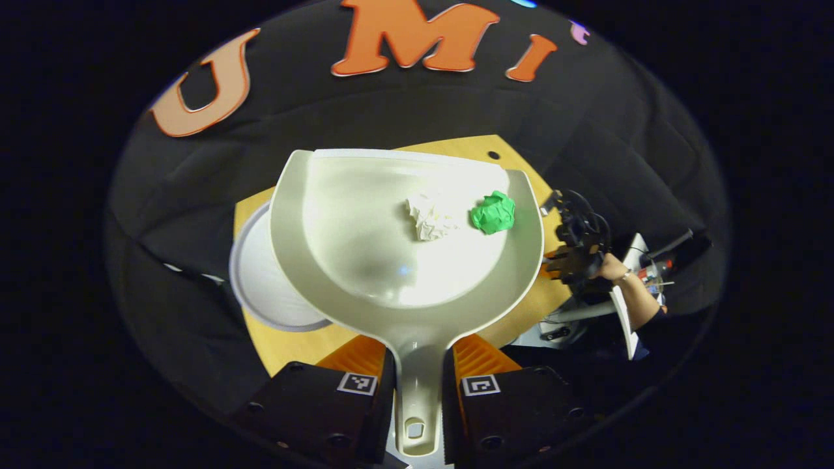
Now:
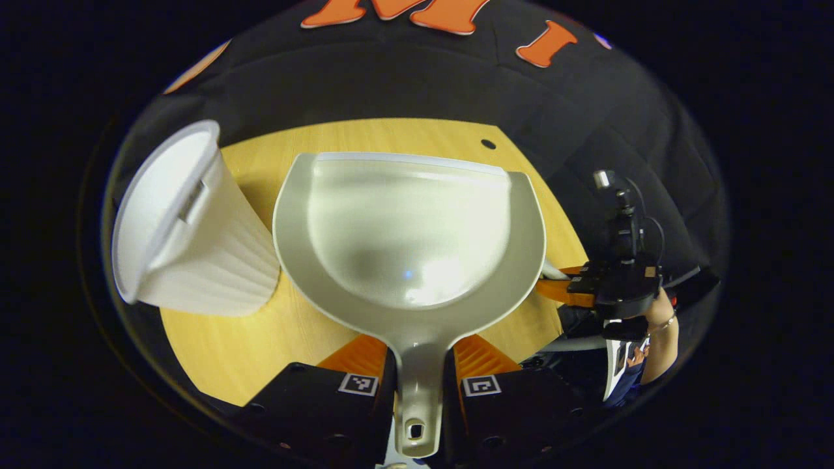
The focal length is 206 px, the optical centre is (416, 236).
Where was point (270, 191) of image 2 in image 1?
hidden
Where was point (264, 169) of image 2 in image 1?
hidden
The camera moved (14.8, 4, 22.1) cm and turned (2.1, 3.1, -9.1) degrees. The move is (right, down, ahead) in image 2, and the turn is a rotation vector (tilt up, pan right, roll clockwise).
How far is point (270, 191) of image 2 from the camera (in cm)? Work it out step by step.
Same point in image 1: hidden, so can't triangulate
Depth ≈ 29.4 cm
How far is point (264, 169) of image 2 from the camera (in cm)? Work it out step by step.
Same point in image 1: hidden, so can't triangulate
Depth ≈ 30.5 cm
